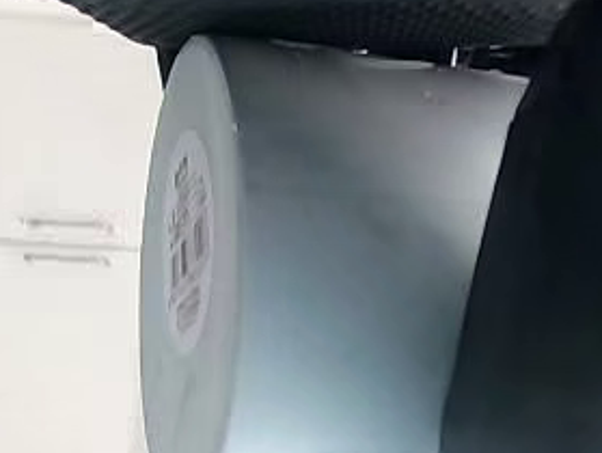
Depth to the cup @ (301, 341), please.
Maybe 6.9 centimeters.
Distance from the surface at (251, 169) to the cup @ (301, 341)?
approx 2.0 centimeters
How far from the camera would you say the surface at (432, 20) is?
About 7.6 centimeters.
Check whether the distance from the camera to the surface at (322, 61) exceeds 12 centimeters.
no
